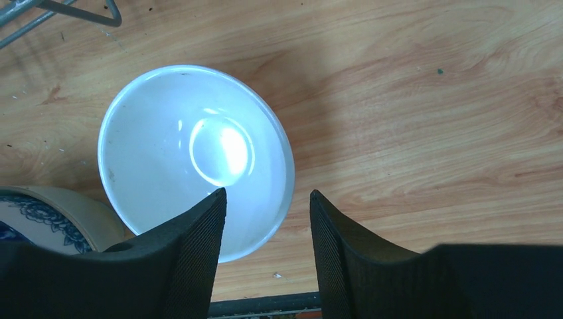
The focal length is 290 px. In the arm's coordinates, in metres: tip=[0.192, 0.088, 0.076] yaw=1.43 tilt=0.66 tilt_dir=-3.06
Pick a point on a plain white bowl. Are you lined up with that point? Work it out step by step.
Plain white bowl: at (192, 139)
Going straight down, the gripper lands at: (274, 184)
Error right in the picture ≈ -0.063 m
Error up in the picture ≈ 0.020 m
Picture right, in the arm's axes = (cos(yaw), sin(yaw)) = (cos(1.43), sin(1.43)) = (0.140, 0.990)
Picture up, in the arm's axes = (-sin(yaw), cos(yaw)) = (-0.990, 0.140)
Move = error right · picture right + error up · picture up = -0.063 · (0.140, 0.990) + 0.020 · (-0.990, 0.140) = (-0.029, -0.060) m
Target = tip + move = (0.192, 0.088) + (-0.029, -0.060) = (0.163, 0.028) m
Distance to move = √((-0.029)² + (-0.060)²) = 0.067 m
Lined up (within 0.02 m)? 0.067 ≥ 0.02, so no
